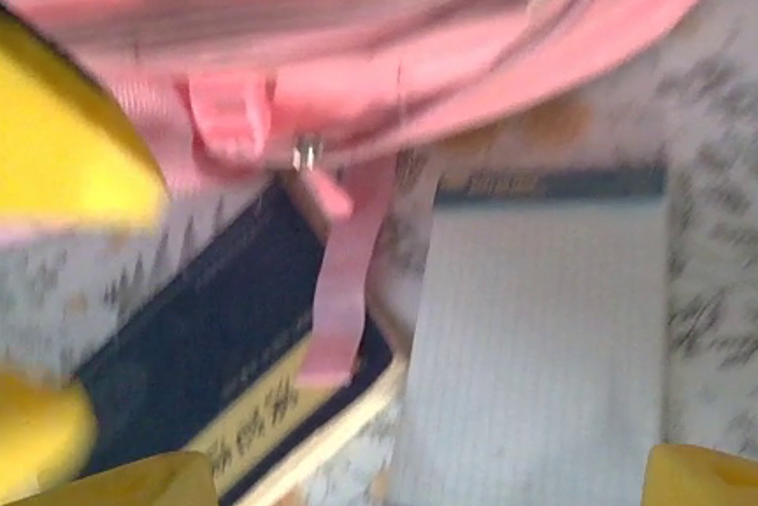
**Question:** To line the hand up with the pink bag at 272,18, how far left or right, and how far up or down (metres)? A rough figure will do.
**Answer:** left 0.06 m, up 0.03 m

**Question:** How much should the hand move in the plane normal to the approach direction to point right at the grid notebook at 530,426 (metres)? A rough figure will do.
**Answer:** right 0.04 m, down 0.10 m

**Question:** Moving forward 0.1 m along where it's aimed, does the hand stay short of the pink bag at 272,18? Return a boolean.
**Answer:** true

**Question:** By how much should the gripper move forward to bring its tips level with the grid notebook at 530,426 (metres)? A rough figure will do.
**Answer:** 0.12 m

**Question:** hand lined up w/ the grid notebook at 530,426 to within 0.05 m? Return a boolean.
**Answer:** false

